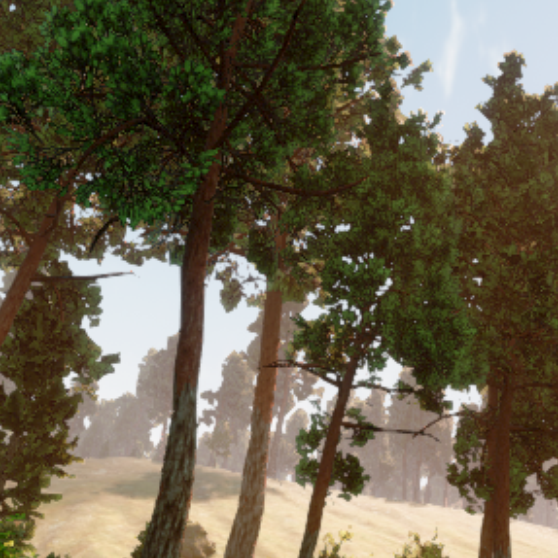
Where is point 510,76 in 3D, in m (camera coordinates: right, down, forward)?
(10.97, -9.14, 31.38)

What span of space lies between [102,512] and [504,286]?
51945 millimetres

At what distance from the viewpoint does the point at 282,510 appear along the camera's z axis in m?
72.5

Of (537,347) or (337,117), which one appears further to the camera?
(337,117)

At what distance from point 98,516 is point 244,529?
34673 mm

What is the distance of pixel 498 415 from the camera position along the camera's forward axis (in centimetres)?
2725

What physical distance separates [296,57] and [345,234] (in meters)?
7.94

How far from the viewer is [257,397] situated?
36.2 meters

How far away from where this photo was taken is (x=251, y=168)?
79.3 feet

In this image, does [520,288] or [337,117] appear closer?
[520,288]

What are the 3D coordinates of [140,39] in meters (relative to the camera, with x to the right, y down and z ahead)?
(-3.59, -6.03, 18.16)

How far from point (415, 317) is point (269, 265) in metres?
6.46

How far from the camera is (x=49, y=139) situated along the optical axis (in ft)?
112

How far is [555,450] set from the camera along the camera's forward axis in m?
26.6

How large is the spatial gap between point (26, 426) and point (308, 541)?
68.9 feet

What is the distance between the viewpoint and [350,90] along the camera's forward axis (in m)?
27.4

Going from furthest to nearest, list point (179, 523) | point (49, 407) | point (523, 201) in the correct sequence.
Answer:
point (49, 407) > point (523, 201) > point (179, 523)

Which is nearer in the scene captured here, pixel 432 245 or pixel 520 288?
pixel 432 245

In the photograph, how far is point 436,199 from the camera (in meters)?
23.8

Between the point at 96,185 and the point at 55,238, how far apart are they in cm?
2890

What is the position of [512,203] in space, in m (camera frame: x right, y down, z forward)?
(9.41, -2.82, 25.73)

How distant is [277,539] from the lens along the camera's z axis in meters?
58.5

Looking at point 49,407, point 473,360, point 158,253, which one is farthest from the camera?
point 158,253
